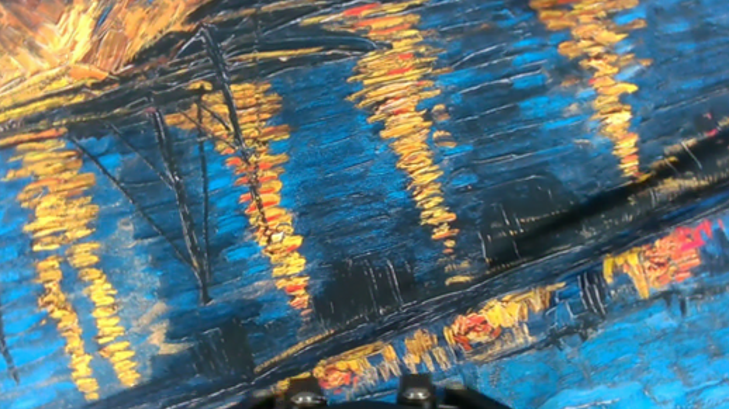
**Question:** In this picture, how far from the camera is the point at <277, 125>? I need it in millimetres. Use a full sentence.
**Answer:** The depth of the point at <277, 125> is 450 mm.

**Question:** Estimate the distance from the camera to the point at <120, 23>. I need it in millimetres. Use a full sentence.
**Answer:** Relative to the camera, the point at <120, 23> sits at a depth of 456 mm.

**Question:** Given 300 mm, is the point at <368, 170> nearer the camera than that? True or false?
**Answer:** False.

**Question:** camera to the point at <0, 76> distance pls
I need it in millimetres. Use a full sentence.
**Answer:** The point at <0, 76> is at a depth of 454 mm.

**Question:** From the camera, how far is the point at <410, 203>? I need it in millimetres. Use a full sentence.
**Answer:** The camera's distance to the point at <410, 203> comes out to 448 mm.

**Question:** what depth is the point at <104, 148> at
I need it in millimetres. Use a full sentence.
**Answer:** The distance from the camera to the point at <104, 148> is 452 mm.

